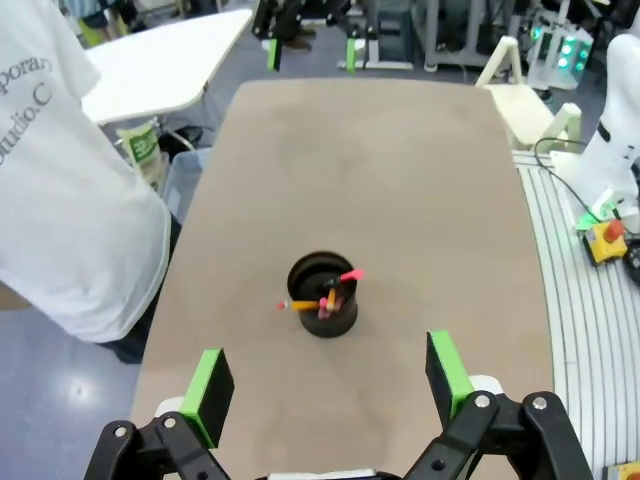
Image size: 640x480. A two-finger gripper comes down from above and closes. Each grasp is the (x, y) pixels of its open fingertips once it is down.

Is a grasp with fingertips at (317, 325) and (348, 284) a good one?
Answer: No

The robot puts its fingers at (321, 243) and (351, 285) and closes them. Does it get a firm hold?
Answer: No

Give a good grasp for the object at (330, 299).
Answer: [[333, 271], [366, 316]]

